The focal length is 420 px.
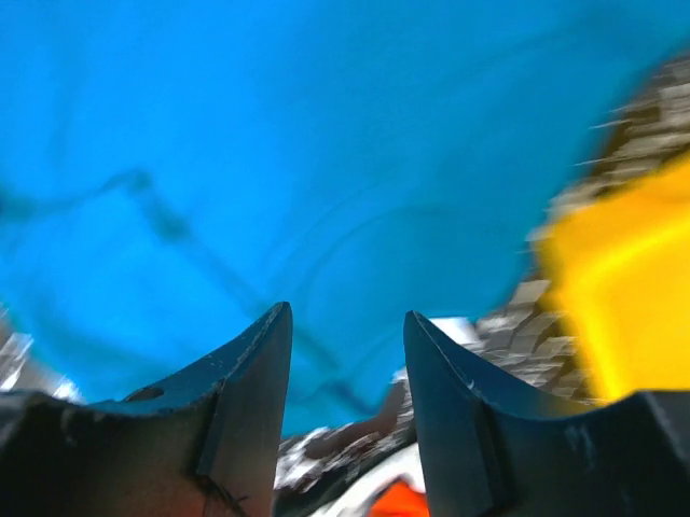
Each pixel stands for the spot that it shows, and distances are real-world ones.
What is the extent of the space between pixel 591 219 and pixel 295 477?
27.2 cm

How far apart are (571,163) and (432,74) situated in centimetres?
9.2

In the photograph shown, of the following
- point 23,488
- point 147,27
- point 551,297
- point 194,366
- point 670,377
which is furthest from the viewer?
point 670,377

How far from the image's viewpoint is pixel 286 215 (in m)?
0.227

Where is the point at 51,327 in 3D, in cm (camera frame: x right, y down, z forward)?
(-17.3, 3.8, 24.3)

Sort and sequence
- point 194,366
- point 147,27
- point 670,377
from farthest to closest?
point 670,377 > point 147,27 > point 194,366

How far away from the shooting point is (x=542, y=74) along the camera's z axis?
0.678 ft

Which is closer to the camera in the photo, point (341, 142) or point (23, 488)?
point (23, 488)

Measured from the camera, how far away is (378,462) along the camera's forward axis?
12.64 inches

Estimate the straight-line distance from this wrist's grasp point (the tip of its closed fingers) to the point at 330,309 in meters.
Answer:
0.107

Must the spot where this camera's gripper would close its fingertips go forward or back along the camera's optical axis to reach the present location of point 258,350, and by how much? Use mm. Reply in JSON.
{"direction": "back", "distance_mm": 49}

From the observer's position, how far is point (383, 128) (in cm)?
21.2

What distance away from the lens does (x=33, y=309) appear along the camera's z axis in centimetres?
23.7

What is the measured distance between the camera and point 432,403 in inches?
3.74

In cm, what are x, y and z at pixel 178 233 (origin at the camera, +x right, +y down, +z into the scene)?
(-9.2, -1.6, 22.6)

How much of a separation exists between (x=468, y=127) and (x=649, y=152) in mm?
105

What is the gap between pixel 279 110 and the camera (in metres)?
0.203

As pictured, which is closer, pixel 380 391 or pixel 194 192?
pixel 194 192

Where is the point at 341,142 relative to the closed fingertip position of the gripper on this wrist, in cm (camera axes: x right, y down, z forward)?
(-0.2, -8.0, 6.4)

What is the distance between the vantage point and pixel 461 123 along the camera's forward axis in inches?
8.42

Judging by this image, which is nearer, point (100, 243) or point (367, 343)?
point (100, 243)

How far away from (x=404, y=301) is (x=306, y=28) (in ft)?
0.510

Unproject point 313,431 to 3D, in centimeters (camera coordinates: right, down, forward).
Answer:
(-2.6, 12.0, 30.0)

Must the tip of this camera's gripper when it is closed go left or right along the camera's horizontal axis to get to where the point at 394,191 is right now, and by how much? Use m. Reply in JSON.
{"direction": "right", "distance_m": 0.026}

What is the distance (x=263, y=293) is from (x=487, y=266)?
0.438ft

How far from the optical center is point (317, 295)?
0.823 ft

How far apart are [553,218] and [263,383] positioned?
0.672ft
